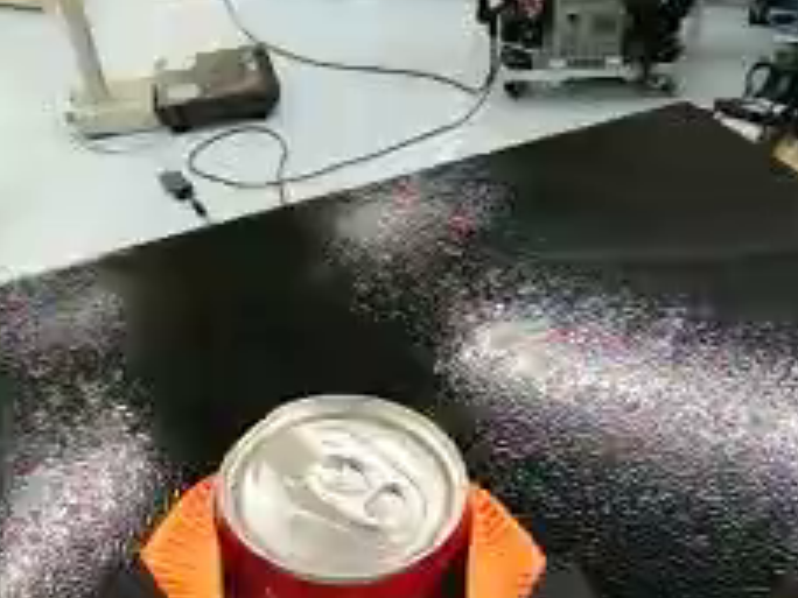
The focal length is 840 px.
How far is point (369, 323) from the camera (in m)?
0.418
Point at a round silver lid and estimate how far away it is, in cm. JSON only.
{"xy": [341, 487], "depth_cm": 19.3}
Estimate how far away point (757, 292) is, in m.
0.409
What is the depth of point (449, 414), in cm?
36.9
